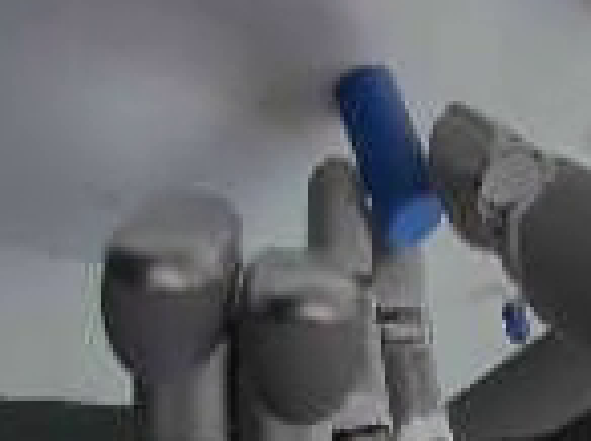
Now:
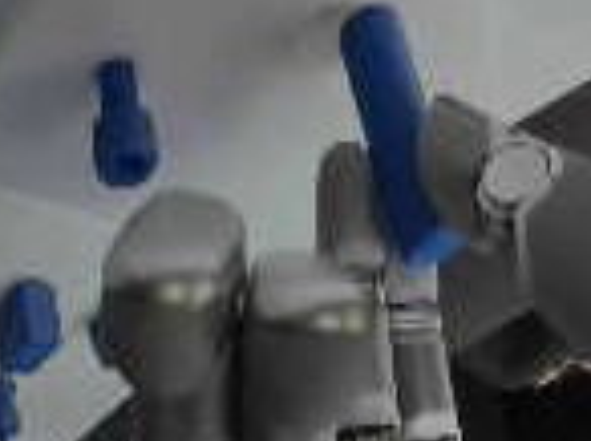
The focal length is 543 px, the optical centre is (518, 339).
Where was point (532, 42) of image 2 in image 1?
out of view
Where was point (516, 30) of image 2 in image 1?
out of view
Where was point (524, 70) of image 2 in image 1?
out of view
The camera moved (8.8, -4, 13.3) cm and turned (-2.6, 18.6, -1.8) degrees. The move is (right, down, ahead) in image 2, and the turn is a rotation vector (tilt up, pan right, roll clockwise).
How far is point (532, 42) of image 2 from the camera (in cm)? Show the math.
In image 1: out of view, so can't triangulate
Depth by eye ≈ 16.9 cm
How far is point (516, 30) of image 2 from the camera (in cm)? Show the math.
In image 1: out of view, so can't triangulate
Depth by eye ≈ 15.9 cm
